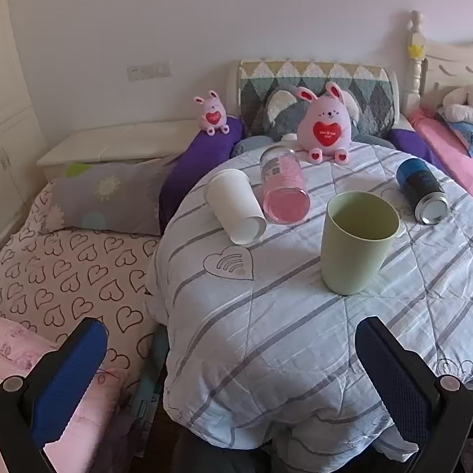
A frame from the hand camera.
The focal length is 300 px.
With focus locked on the pale green cup at (361,223), does the pink bunny toy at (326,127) sit behind the focus or in front of the focus?
behind the focus
If the arms must not cross, with one working from the image's left and the other from its right, which object goes to the left arm, the pale green cup at (361,223) or the pink bottle at (285,199)?
the pink bottle
If a gripper meant to grasp the rightmost of the white paper cup at (228,192) or the pink bunny toy in the image slipped onto the other one, which did it end up grasping?
the white paper cup
Which way should the pink bunny toy be pushed to move it toward the middle of the photo, right or left?
left
If the pink bottle at (285,199) were moved slightly rightward in the frame, would it get farther from the pale green cup at (361,223) in the image?
no
